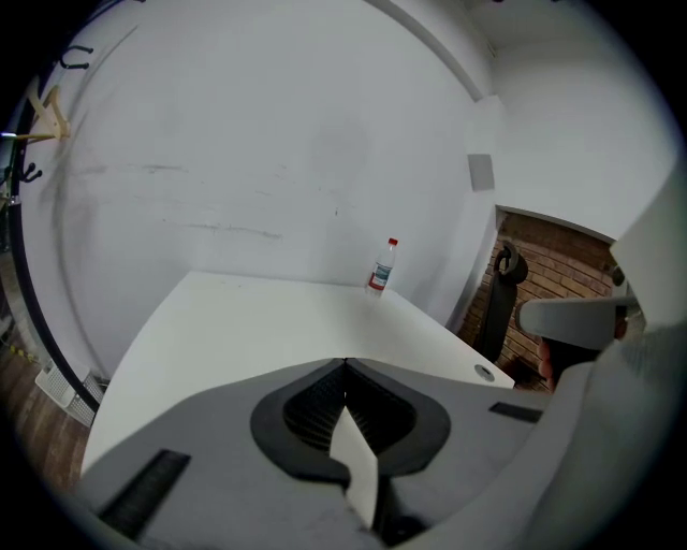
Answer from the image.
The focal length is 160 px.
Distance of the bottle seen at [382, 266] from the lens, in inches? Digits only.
23.0

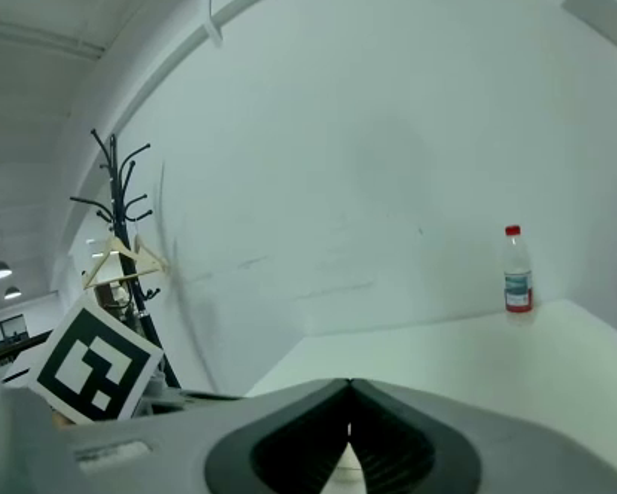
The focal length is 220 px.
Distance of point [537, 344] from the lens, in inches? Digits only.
10.9

